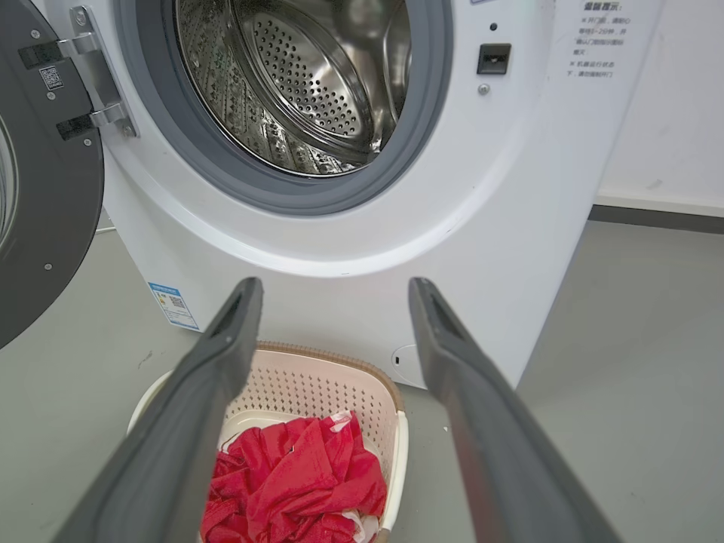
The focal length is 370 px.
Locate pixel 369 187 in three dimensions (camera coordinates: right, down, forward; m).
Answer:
(0.006, -0.089, 0.396)

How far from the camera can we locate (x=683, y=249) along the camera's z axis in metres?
0.863

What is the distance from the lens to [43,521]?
18.46 inches

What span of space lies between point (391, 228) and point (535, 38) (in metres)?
0.213

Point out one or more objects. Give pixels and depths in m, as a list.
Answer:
- drum [301, 84]: 0.713 m
- metal hinge [97, 84]: 0.387 m

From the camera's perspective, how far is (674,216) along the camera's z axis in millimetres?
898

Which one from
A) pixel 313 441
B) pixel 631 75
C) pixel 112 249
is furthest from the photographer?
pixel 112 249

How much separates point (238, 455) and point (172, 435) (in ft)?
1.637

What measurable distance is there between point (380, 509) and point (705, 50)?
0.944 metres

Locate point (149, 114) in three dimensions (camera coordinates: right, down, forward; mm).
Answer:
(-253, -187, 417)

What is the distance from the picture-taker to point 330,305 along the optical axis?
0.510 meters

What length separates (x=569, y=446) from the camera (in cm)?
54.9

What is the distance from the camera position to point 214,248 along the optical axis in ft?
1.646

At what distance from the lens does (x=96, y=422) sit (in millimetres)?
584

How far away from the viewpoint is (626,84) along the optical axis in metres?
0.267

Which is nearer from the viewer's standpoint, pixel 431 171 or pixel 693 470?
pixel 431 171

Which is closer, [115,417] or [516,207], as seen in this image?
[516,207]

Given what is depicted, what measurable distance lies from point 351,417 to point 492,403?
1.580 feet
